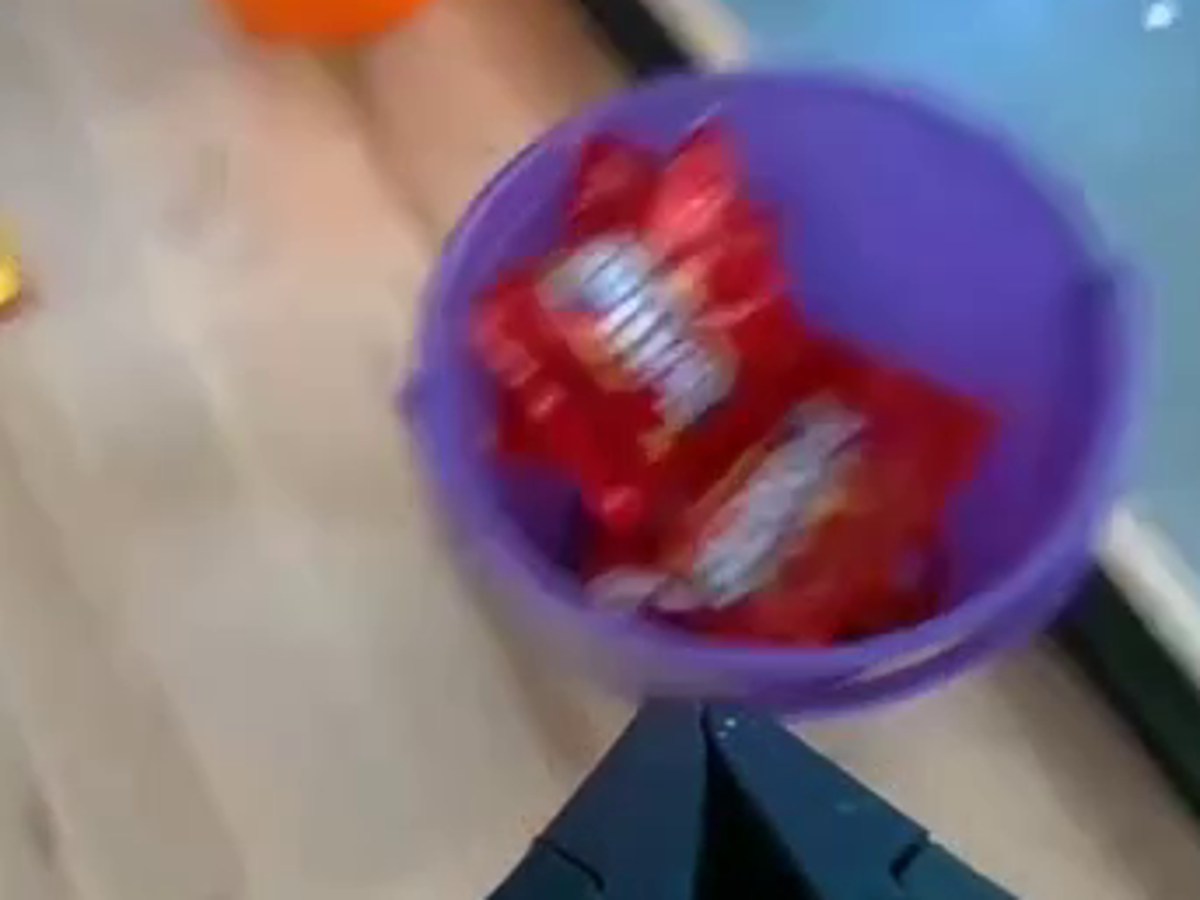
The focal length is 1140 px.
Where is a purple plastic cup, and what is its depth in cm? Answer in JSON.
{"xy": [949, 271], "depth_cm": 27.3}
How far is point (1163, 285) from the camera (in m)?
1.349
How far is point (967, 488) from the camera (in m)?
0.272
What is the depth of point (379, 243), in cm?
39.4
